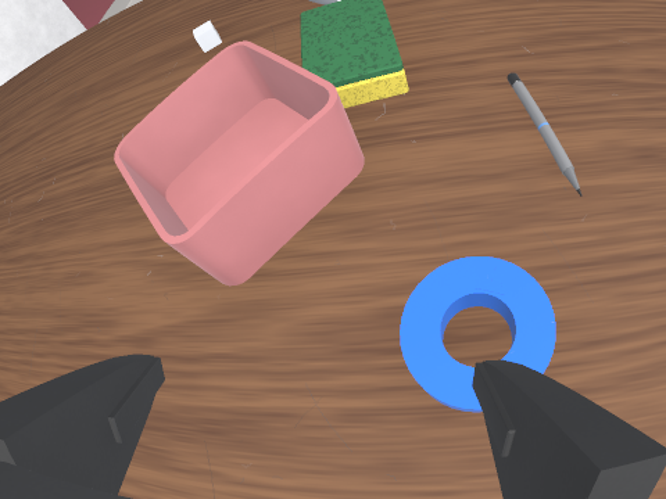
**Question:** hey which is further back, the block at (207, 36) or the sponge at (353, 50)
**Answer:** the block

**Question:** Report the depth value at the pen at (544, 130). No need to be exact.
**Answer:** 8 inches

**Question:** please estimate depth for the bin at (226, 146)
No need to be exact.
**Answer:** 11 inches

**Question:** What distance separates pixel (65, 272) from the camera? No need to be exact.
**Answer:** 11 inches

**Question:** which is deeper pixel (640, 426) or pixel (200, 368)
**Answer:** pixel (200, 368)

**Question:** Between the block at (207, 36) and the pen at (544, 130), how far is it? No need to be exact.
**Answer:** 12 inches

